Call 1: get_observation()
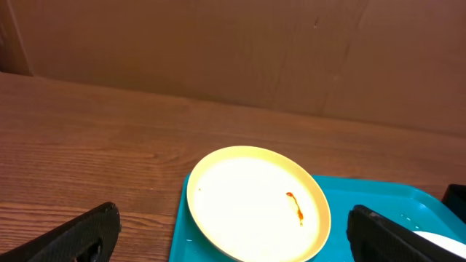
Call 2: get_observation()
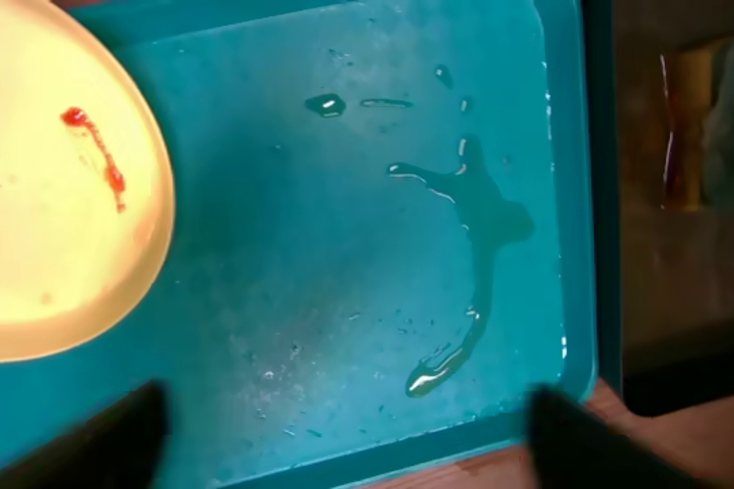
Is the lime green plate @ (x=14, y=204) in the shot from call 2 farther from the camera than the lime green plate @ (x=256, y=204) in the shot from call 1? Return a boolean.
false
